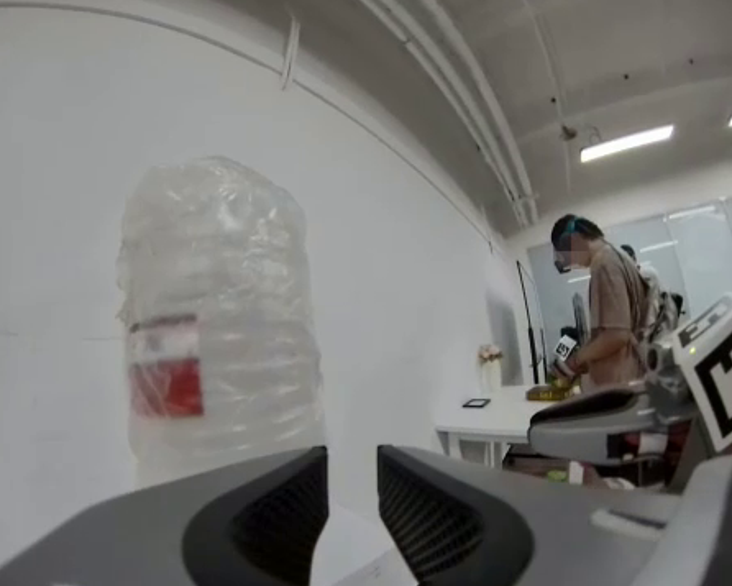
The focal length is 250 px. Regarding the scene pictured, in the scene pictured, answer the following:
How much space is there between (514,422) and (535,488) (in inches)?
40.52

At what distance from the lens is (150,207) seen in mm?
204

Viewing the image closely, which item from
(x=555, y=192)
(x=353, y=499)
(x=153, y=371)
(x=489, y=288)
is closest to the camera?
(x=153, y=371)

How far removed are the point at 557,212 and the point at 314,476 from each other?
14.490 ft

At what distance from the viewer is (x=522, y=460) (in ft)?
5.22

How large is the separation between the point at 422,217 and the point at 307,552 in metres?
1.38

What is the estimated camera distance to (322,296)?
2.143 feet

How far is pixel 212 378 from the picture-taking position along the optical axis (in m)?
0.19

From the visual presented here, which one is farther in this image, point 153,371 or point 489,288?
point 489,288

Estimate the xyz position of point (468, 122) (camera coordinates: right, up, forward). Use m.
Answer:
(0.766, 1.300, 1.649)

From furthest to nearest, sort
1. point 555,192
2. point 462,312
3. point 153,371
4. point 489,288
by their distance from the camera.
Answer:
1. point 555,192
2. point 489,288
3. point 462,312
4. point 153,371

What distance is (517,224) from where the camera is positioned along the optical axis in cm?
354.3

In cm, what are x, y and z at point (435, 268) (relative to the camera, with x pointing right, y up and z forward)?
(35.8, 13.0, 126.0)

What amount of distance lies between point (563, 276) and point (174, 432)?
4.20 metres

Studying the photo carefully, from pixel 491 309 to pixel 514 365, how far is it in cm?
89.3

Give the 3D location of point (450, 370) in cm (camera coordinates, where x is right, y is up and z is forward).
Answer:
(41.6, -36.9, 113.3)

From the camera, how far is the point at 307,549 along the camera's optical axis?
72mm

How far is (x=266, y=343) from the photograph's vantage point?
0.778 feet

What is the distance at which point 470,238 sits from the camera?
196.9 cm

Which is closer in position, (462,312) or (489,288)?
(462,312)

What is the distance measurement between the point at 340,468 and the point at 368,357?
32.8 cm

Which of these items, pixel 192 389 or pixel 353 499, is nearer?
pixel 192 389

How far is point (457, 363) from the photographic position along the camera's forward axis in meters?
1.21
